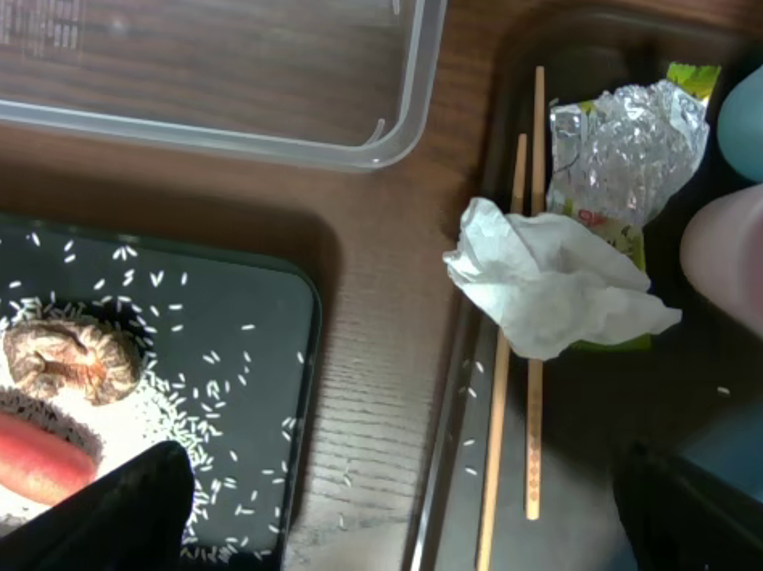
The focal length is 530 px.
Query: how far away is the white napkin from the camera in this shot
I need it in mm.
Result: 245 mm.
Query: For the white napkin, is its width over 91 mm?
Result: No.
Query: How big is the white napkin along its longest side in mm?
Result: 98 mm.
